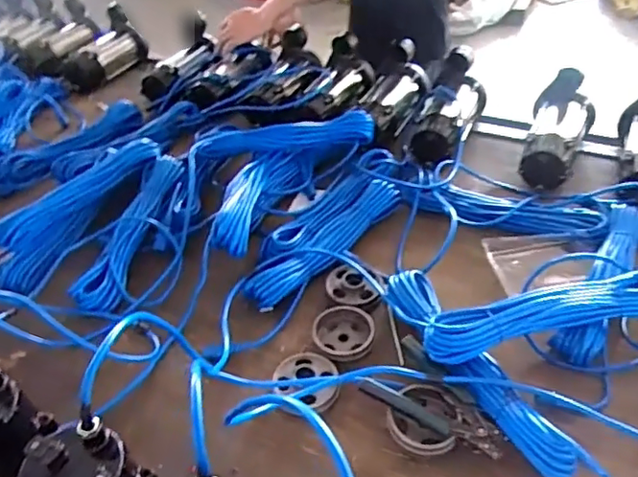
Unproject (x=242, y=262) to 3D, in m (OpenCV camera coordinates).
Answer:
(-0.125, 0.040, 0.948)

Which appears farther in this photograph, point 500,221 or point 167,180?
point 167,180

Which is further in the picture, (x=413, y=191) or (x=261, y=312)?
(x=413, y=191)

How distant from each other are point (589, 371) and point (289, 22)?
117.0cm

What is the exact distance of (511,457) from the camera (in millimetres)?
711

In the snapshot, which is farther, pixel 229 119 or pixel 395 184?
pixel 229 119

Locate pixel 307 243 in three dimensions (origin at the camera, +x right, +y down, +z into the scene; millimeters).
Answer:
(-20, 9, 995)

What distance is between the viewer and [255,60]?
154.1 centimetres

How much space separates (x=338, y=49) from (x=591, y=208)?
0.712 meters

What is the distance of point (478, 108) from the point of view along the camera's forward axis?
1305mm

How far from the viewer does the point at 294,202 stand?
1.141 m

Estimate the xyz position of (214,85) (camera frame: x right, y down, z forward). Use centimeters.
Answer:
(-25.2, -36.9, 140.8)

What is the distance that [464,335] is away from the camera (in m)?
0.766

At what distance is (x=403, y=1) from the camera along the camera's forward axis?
1494mm

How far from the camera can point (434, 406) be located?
75.5 centimetres

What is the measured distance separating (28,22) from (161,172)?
1.163 m

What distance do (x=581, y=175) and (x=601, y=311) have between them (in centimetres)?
58.0

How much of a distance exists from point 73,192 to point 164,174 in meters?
0.170

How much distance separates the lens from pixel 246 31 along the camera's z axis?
1.474 metres

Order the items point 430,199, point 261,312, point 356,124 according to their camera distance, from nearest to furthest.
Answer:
point 261,312 → point 430,199 → point 356,124

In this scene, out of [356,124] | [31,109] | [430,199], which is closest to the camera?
[430,199]

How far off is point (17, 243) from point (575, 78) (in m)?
1.113

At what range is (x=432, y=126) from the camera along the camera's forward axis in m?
1.192
